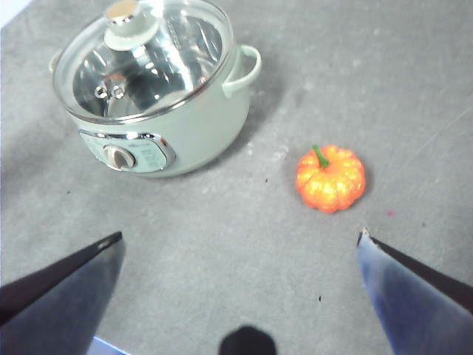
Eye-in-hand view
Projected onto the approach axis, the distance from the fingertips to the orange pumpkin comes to 23.7cm.
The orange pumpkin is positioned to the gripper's right.
